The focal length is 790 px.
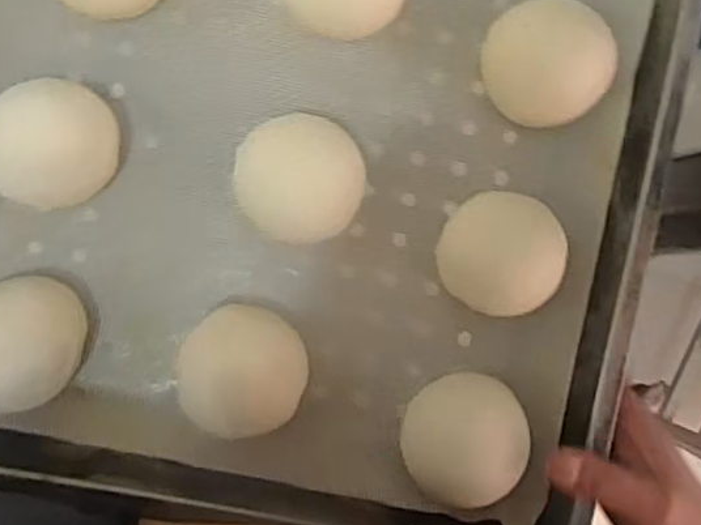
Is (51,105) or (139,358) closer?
(51,105)

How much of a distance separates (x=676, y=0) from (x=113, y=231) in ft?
1.093

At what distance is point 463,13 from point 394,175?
0.103m

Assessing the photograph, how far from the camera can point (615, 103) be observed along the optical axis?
0.437m

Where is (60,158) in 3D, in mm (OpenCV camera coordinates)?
(-150, -54, 407)

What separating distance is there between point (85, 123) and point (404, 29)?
0.601ft

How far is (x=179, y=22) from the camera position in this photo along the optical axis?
0.441 meters

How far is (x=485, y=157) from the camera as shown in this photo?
44.7 cm

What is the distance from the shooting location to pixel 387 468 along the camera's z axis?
1.454 feet

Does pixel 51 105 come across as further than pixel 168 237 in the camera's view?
No

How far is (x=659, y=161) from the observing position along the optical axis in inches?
16.25

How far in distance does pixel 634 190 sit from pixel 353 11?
0.178 metres

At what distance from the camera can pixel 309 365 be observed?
0.448 metres

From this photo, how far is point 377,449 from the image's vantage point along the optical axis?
1.462 feet

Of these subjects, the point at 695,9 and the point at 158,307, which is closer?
the point at 695,9

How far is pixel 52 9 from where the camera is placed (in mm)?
431

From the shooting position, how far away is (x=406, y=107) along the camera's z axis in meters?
0.440

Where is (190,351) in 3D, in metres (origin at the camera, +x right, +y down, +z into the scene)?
(-0.084, 0.047, 0.420)

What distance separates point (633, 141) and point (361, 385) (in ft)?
0.664

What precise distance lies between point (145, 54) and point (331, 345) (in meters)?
0.196

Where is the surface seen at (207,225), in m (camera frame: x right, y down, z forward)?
(-0.082, -0.022, 0.449)
